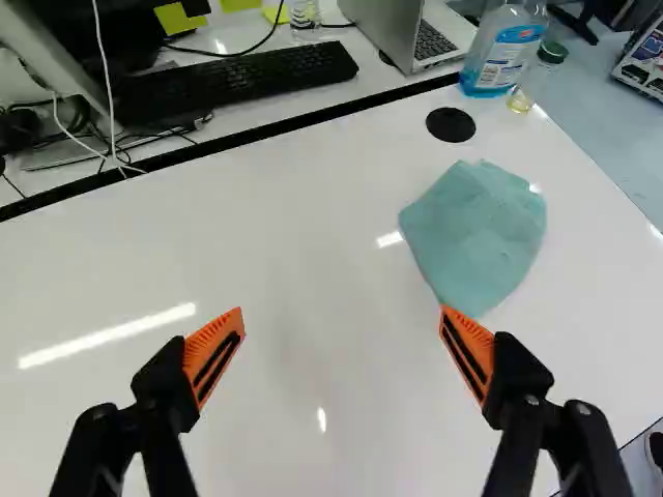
Where in the image do you see a shiny white table, and how far from the camera (in cm)?
=> (312, 233), 36.5 cm
Point to the pale blue-green cloth towel.
=> (477, 233)
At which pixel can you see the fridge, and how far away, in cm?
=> The camera can't see the fridge from here.
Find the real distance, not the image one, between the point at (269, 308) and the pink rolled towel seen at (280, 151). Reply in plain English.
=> I can't see the pink rolled towel here.
